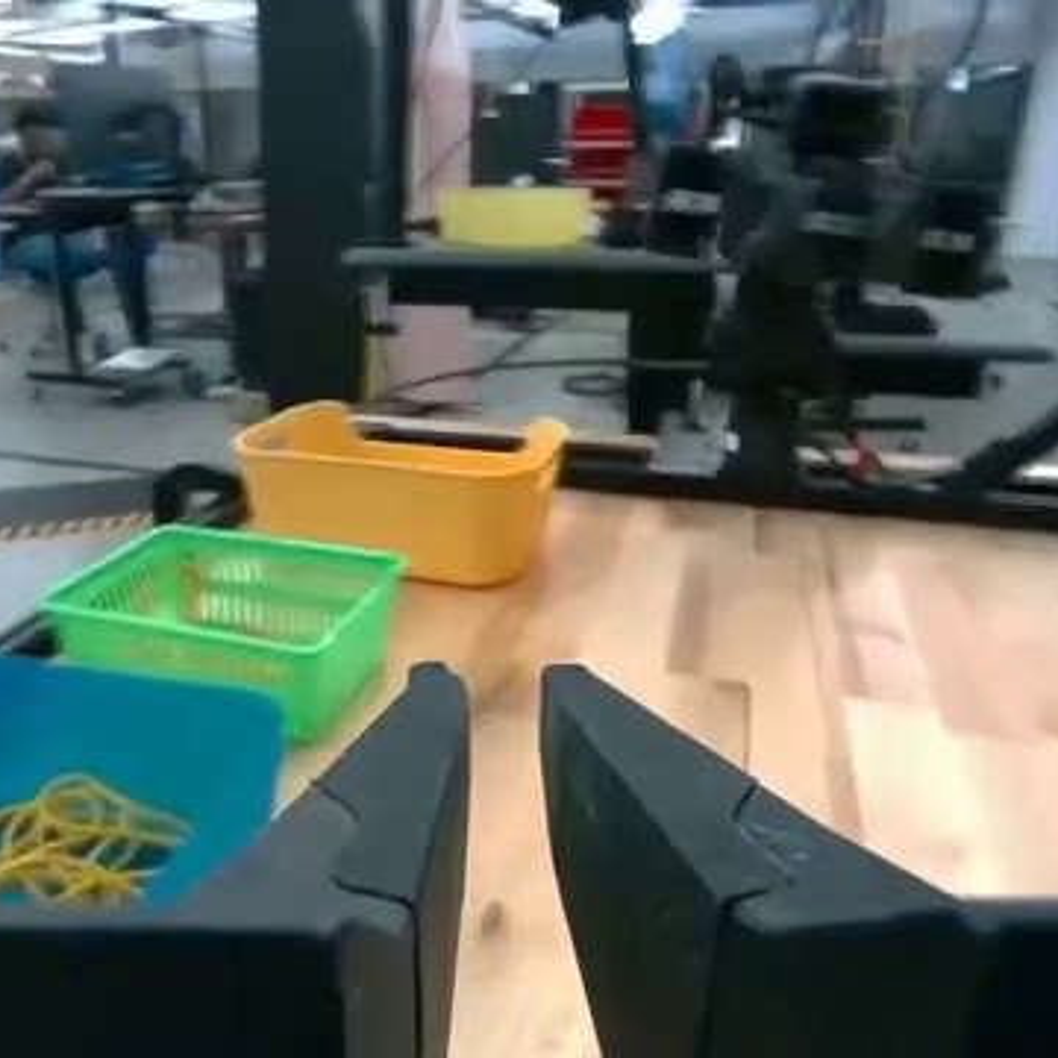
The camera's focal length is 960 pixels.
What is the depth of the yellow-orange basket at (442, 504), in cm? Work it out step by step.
Physical span ≈ 19.0 cm
Opposite edges: (248, 483), (550, 504)
Apparent span = √((550 − 248)² + (504 − 483)²) = 303 px
Depth = focal length × physical span / apparent span = 960 × 19.0 / 303 = 60.2 cm
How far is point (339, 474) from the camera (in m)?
0.578
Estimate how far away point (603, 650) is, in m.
0.517
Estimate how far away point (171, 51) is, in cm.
468.4
